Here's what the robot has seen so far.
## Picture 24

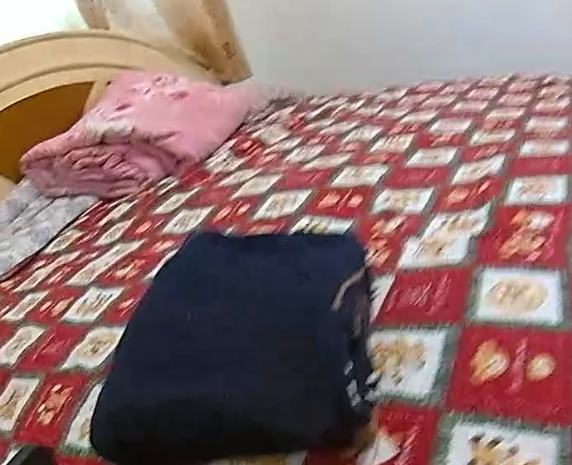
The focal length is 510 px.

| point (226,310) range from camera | 0.44 m |
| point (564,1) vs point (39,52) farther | point (564,1) |
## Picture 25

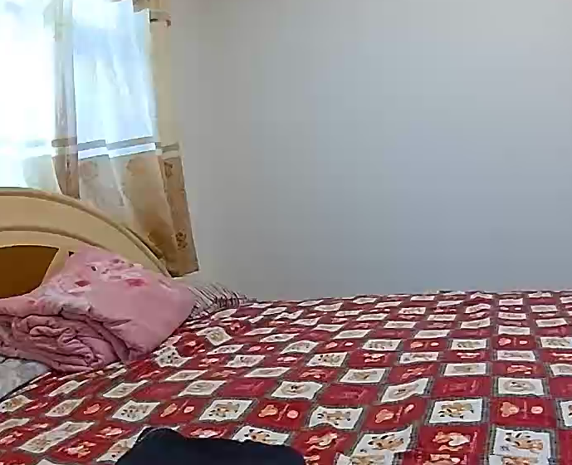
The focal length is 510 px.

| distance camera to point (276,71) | 2.64 m |
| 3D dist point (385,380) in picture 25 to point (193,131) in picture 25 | 2.13 m |
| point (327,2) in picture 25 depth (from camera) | 2.56 m |
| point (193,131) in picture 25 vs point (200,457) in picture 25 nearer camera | point (200,457) in picture 25 |
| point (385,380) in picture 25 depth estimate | 0.87 m |
